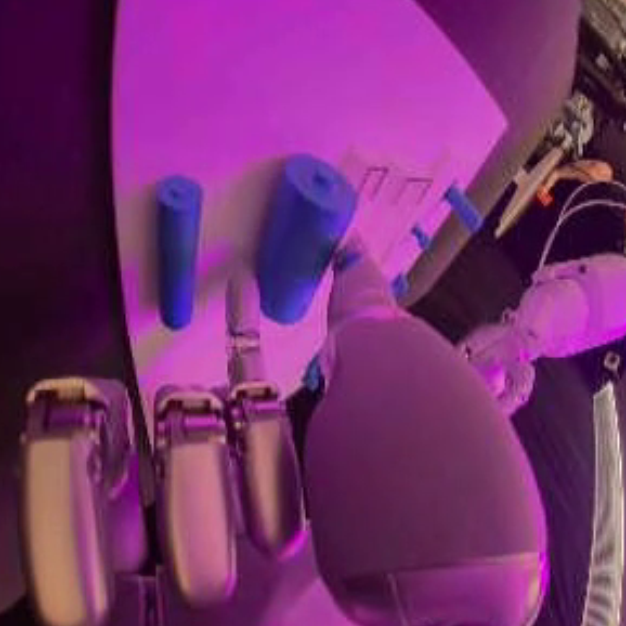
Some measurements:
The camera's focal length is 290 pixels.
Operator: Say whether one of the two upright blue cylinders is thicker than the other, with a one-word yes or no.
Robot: Yes
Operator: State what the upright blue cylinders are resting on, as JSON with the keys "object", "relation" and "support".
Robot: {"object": "blue cylinders", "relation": "on", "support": "flat pale board"}
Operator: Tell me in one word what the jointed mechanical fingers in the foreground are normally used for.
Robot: Grasping
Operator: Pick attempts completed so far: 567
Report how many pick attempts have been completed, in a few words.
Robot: 567 pick attempts
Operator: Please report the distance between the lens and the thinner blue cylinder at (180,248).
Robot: 8.5 centimetres
